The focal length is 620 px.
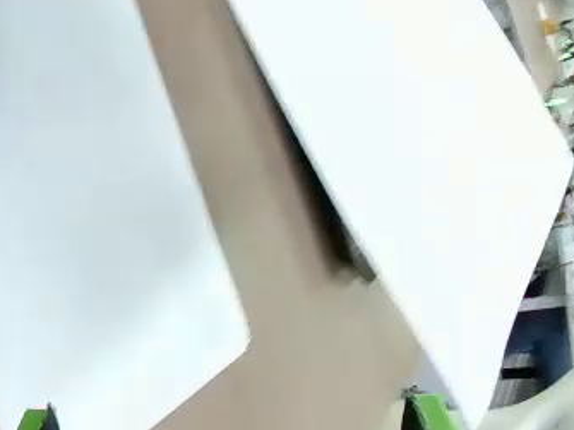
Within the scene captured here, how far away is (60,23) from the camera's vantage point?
370 mm

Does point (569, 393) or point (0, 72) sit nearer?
point (0, 72)

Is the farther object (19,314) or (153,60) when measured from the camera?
(153,60)

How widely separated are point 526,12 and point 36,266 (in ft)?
7.00

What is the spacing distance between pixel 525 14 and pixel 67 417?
2114mm

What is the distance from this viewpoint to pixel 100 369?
0.36 metres

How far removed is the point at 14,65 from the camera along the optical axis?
0.34 meters

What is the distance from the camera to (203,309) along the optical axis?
0.44 meters

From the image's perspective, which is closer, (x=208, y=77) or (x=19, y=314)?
(x=19, y=314)

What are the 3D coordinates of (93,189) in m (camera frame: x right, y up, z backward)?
(-0.121, 0.017, -0.375)

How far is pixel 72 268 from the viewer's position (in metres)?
0.35

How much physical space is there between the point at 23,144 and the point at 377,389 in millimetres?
470

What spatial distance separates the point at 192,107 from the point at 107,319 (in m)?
0.18

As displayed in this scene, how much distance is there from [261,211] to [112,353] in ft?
0.64

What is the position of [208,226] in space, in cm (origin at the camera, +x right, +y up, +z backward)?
(-5.9, -0.9, -46.0)

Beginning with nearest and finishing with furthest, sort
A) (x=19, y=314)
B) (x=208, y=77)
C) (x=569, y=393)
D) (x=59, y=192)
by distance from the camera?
(x=19, y=314)
(x=59, y=192)
(x=208, y=77)
(x=569, y=393)

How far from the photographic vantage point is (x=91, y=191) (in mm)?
373

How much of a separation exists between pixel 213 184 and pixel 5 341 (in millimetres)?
213

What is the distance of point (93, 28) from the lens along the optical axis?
1.289 ft

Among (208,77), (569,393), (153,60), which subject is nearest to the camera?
(153,60)

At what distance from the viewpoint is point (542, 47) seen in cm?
219.5

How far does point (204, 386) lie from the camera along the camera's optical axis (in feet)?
1.42

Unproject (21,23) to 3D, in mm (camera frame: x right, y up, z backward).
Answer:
(-160, 120, -344)
